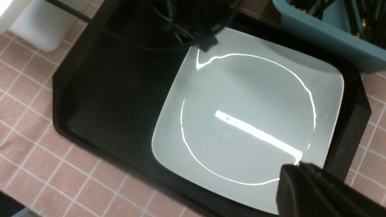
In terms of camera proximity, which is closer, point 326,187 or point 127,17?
point 326,187

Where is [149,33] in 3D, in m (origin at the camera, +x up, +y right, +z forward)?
(0.134, -0.081, 0.457)

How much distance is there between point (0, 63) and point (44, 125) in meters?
0.136

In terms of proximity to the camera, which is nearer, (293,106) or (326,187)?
(326,187)

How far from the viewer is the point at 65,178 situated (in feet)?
1.340

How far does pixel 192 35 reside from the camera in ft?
1.476

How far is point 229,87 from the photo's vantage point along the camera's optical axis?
43.3cm

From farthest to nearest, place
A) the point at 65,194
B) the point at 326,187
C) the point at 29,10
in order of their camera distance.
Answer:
the point at 65,194 → the point at 29,10 → the point at 326,187

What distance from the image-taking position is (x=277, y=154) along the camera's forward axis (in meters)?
0.410

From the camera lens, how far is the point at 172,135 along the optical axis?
0.416m

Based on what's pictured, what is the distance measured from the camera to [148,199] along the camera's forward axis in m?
0.400

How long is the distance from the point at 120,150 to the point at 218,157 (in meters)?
0.148

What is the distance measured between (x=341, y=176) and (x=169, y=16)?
362mm

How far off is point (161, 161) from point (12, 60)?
11.82 inches

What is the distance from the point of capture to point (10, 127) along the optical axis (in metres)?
0.427

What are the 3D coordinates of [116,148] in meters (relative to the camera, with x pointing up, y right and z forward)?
(-0.053, -0.124, 0.415)

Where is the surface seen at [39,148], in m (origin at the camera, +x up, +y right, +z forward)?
(-0.052, -0.241, 0.419)

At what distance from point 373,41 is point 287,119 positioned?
0.184 m

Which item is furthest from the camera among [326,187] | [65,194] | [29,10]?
[65,194]

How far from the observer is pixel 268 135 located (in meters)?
0.416

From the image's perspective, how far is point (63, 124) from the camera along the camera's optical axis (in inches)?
16.51

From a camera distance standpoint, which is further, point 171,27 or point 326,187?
point 171,27

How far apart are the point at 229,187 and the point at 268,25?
26.7cm
